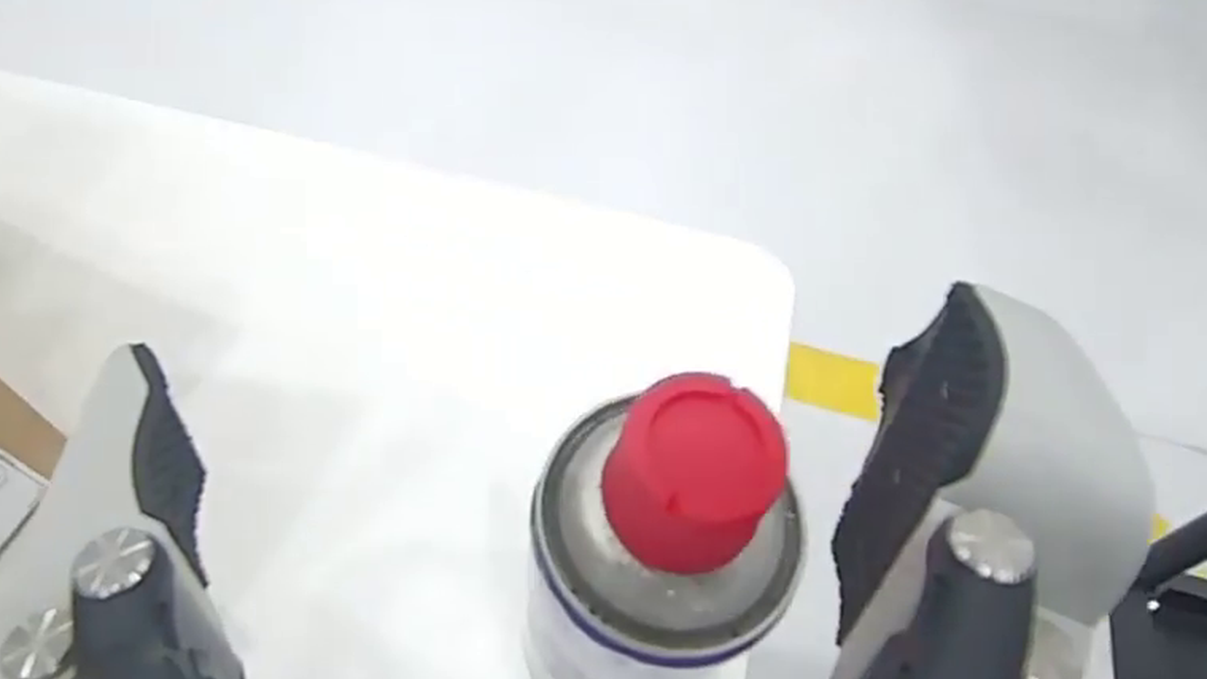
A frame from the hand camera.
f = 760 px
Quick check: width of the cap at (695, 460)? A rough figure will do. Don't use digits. thirty millimetres
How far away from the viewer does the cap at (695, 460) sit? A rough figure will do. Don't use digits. one hundred forty millimetres
